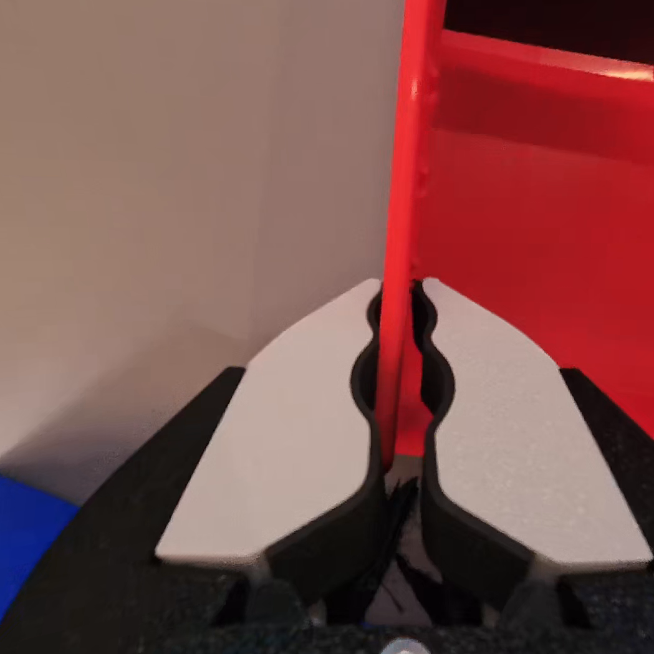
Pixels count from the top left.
What's the range from the camera to the point at (27, 276) in inches?

Estimated at 8.7in.

Please tell me the depth of the point at (260, 513) as seen from the camera. Use inches.

Roughly 2.8in from the viewpoint.

Relative to the camera, is the point at (588, 492) nearer than the point at (83, 151)?

Yes.

Report the depth value at the point at (614, 288). Use inches.

The depth is 7.6in.

